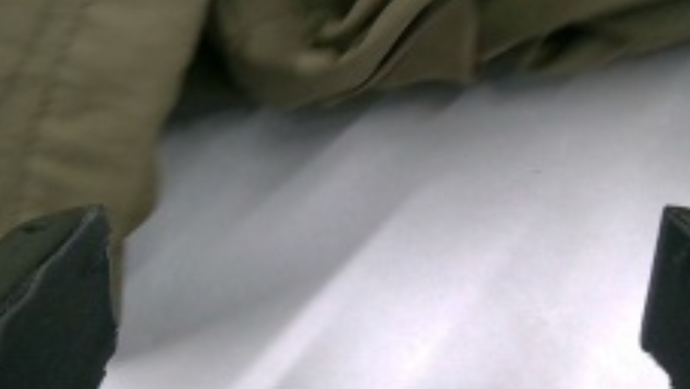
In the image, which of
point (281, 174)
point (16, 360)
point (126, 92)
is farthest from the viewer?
point (281, 174)

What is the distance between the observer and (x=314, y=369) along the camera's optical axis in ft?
0.434

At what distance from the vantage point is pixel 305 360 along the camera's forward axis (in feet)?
0.438

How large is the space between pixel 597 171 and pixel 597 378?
0.180 feet

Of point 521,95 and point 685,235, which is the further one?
point 521,95

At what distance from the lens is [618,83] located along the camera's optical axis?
0.185 metres

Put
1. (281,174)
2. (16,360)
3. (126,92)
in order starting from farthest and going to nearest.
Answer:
1. (281,174)
2. (126,92)
3. (16,360)

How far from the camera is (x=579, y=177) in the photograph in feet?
0.543

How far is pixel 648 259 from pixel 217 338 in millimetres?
100

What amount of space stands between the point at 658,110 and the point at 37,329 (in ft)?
0.540

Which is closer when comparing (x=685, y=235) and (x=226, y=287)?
(x=685, y=235)

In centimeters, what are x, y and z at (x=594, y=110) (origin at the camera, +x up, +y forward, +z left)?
(2.2, 17.9, -6.7)

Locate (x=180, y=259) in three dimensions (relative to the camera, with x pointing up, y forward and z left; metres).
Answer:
(-0.015, 0.145, 0.036)

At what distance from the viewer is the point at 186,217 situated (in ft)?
0.496

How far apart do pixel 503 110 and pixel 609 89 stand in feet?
0.106

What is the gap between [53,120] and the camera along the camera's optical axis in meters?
0.116

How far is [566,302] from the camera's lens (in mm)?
145

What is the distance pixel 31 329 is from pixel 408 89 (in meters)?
0.127

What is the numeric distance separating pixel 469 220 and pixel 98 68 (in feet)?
0.287

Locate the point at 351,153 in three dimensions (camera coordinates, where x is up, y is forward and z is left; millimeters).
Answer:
(10, 165, -1)

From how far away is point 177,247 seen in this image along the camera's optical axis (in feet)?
0.480

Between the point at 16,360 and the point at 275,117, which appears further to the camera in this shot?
the point at 275,117

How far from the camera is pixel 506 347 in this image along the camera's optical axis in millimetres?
138
